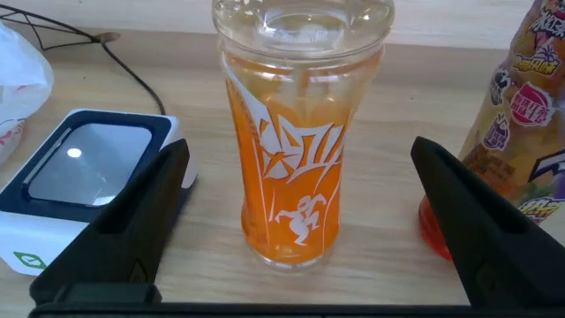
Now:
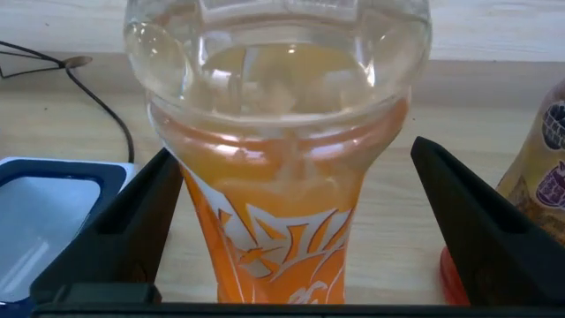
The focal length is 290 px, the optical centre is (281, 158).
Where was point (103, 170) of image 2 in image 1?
[153, 121]
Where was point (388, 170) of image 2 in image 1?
[384, 138]
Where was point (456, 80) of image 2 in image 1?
[455, 65]
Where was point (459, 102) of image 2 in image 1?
[454, 84]
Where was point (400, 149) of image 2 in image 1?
[396, 122]
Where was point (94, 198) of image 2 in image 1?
[146, 142]
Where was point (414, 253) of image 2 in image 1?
[399, 202]
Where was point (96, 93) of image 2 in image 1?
[127, 65]
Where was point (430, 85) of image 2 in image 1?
[430, 68]
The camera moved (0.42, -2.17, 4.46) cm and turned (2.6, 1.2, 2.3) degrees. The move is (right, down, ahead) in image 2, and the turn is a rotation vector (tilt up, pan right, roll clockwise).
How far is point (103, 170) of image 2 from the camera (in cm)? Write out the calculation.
Match in image 1: (153, 121)
Lens distortion: small
With the camera's turn undone = (153, 121) rotated by (-2.6, -1.2, -2.3) degrees = (145, 139)
Parallax in x = 145 - 103 = 42 px
Pixels from centre = 145 - 281 = -136 px
Depth = (focal length * move right - pixels from centre * move ahead) / parallax = (290 * 0.42 - (-136) * 4.46) / 42 = (121.8 - (-606.56)) / 42 = 728.36 / 42 = 17.3 cm
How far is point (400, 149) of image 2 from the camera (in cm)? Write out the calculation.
Match in image 1: (396, 122)
Lens distortion: small
With the camera's turn undone = (396, 122) rotated by (-2.6, -1.2, -2.3) degrees = (387, 131)
Parallax in y = 131 - 149 = -18 px
Pixels from centre = 131 - 158 = -27 px
Depth = (focal length * move down - pixels from centre * move ahead) / parallax = (290 * (-2.17) - (-27) * 4.46) / (-18) = (-629.3 - (-120.42)) / (-18) = -508.88 / (-18) = 28.3 cm
